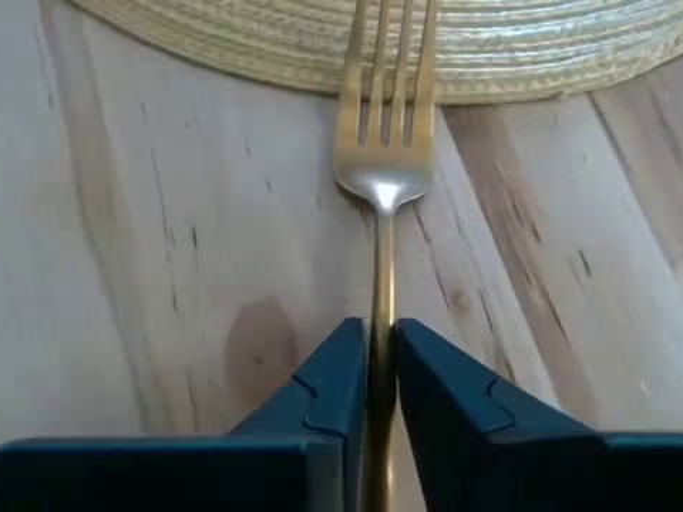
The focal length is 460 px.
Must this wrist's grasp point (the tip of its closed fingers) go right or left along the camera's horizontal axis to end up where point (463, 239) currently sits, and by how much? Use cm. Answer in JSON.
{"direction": "right", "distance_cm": 2.0}

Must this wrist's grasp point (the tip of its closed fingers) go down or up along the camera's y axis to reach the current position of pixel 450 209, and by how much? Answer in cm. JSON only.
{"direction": "up", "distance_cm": 3.1}

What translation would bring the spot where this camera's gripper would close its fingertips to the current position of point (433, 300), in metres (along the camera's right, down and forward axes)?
(0.011, -0.008, 0.002)

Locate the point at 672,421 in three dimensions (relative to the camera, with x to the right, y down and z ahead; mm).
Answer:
(78, 39, 108)

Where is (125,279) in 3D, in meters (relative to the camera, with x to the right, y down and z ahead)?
(-0.050, 0.005, 0.107)

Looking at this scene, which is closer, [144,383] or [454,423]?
[454,423]

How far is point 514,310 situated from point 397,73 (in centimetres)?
6.6

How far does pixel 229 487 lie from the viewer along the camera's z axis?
3.5cm

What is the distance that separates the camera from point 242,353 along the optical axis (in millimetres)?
105

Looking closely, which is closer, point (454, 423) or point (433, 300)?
point (454, 423)

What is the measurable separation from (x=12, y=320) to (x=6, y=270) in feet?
0.039

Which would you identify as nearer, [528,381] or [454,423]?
[454,423]

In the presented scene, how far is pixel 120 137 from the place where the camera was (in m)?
0.116

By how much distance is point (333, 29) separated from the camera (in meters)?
0.122

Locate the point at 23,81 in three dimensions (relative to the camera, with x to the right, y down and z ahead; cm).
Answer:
(-8.2, -4.5, 11.8)

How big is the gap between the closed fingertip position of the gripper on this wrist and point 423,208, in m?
0.033

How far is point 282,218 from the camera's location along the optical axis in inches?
4.46

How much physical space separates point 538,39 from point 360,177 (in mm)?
66

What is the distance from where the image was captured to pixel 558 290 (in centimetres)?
11.3

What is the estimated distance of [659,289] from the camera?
115mm

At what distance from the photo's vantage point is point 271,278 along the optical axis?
0.110 meters

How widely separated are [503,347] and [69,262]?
0.342ft

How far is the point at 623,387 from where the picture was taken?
0.109 metres

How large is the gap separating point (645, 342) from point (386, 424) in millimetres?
68

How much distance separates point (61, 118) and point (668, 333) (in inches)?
6.31
